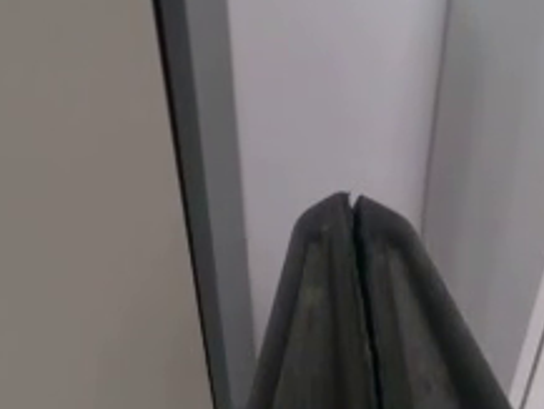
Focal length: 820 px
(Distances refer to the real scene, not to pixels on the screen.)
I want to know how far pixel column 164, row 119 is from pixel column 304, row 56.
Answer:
33.9 centimetres
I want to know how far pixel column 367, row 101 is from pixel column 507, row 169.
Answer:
22.7 centimetres
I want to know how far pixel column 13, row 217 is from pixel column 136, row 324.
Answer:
8.9 centimetres
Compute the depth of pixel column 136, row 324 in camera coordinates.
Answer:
42.6 centimetres
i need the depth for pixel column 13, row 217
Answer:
37.6 centimetres
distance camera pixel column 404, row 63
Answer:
66.8 centimetres
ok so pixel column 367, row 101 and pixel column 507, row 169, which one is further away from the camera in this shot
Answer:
pixel column 367, row 101
